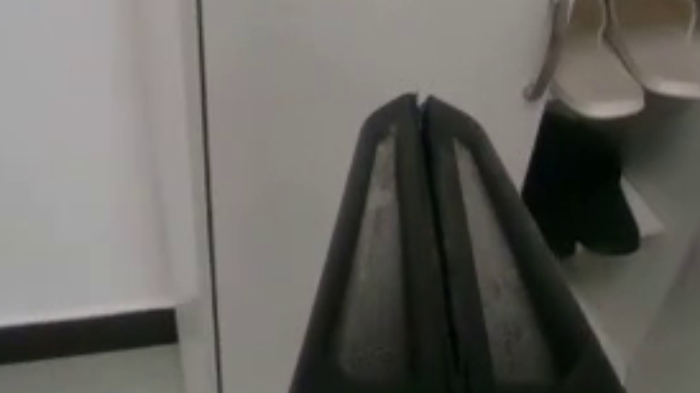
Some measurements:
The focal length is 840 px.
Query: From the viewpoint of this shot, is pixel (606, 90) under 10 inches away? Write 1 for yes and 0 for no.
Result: 0
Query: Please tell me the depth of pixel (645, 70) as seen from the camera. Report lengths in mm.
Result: 577 millimetres
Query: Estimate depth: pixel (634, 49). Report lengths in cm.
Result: 59.4 centimetres
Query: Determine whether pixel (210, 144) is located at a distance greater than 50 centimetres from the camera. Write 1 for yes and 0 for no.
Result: 0
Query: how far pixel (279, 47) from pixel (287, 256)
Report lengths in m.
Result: 0.146 metres
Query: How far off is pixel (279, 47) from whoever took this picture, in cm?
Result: 38.8 centimetres
